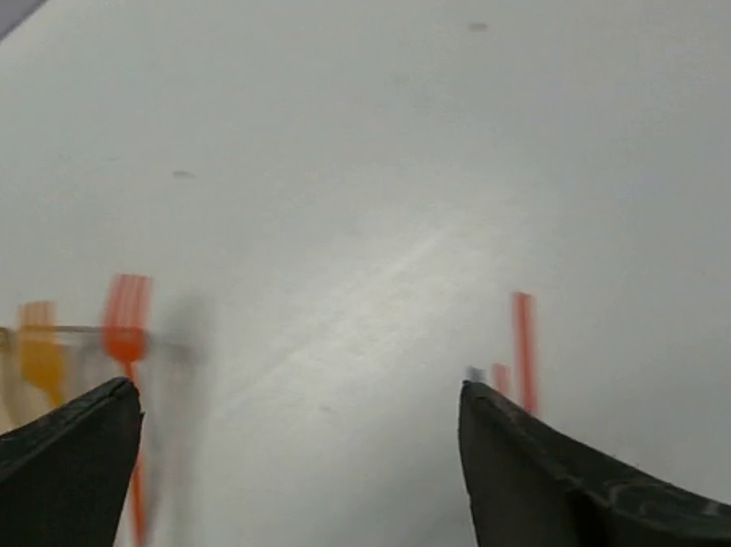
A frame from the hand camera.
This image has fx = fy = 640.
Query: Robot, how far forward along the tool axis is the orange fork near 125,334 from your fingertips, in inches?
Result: The fingertips would draw even with the orange fork near 125,334 after a forward move of 6.6 inches.
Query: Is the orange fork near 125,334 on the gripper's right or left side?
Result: Relative to the end effector, the orange fork near 125,334 falls on the left.
